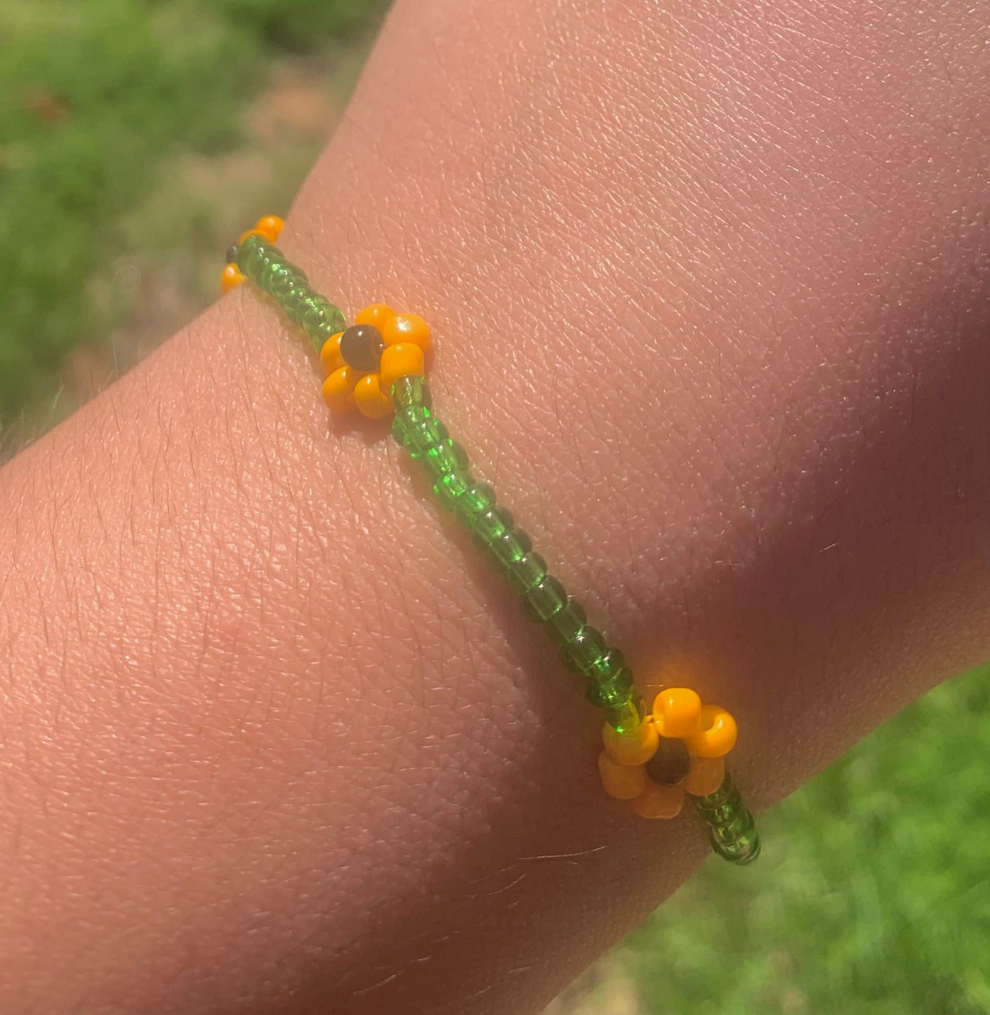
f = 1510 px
What depth would a depth sensor at the camera report for the beaded bracelet at (403, 393)? No need to be exact. Say it as you would aloud.
four inches
